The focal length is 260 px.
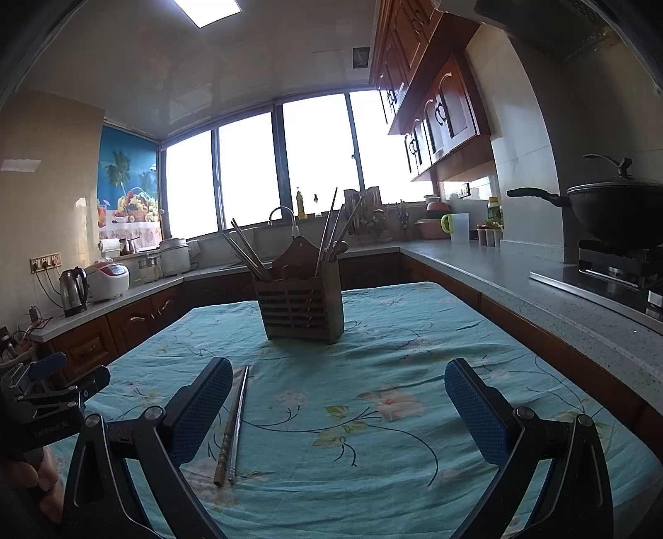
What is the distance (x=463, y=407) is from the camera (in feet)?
0.276

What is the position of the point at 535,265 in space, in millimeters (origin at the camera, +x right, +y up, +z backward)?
(508, 48, -509)

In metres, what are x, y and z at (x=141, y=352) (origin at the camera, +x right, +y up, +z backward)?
(-0.439, -0.153, -0.435)

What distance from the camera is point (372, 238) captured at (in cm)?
178.7

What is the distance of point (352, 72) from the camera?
1.597m

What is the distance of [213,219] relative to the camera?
2.149 metres

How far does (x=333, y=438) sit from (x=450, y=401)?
0.411ft

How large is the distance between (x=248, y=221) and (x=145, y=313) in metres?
1.292

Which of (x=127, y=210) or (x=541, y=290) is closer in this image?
(x=541, y=290)

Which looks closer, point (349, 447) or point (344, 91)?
point (349, 447)

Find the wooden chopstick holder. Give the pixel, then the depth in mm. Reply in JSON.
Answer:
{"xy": [300, 309], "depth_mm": 434}

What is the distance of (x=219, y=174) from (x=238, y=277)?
126.4 centimetres

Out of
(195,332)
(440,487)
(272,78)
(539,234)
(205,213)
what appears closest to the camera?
(440,487)

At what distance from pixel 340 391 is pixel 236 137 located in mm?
2487

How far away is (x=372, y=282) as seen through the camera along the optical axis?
4.763 ft

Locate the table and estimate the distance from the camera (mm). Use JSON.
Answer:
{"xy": [413, 456], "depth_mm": 170}

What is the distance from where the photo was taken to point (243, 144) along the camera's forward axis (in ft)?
6.616

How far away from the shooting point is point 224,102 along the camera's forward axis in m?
1.723

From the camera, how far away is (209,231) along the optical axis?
85.48 inches
